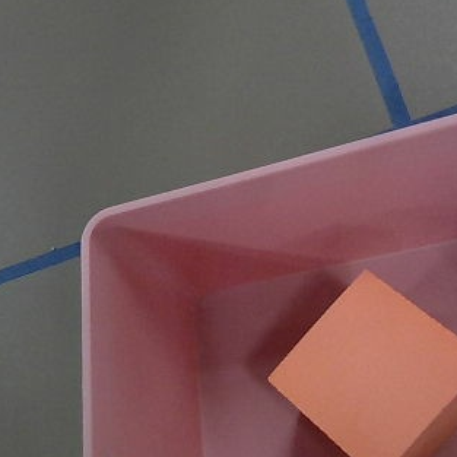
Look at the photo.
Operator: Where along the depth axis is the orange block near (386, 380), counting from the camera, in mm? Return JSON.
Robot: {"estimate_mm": 270}
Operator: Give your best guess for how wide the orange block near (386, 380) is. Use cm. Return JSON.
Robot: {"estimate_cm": 7.6}
